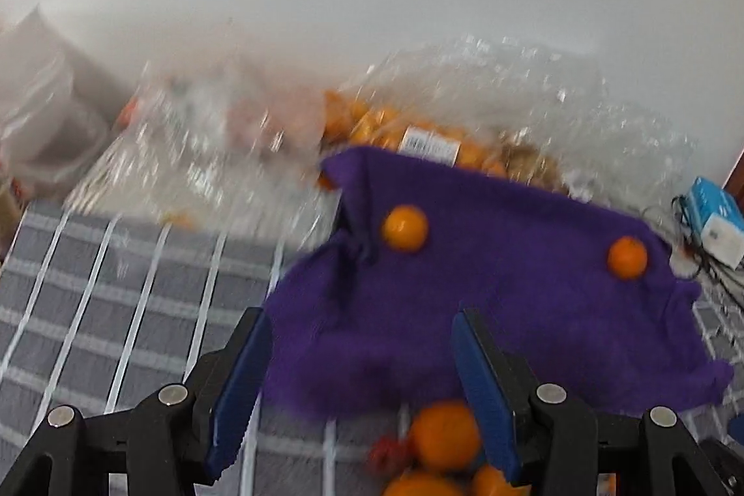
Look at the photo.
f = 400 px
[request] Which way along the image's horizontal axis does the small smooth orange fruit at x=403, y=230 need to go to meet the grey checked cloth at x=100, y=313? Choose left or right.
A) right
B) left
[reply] B
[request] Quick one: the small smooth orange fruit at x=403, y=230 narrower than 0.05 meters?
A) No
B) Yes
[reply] B
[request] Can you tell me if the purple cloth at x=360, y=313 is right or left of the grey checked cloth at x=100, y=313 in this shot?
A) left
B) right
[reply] B
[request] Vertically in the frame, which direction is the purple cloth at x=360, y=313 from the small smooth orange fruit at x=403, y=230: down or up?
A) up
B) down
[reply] B
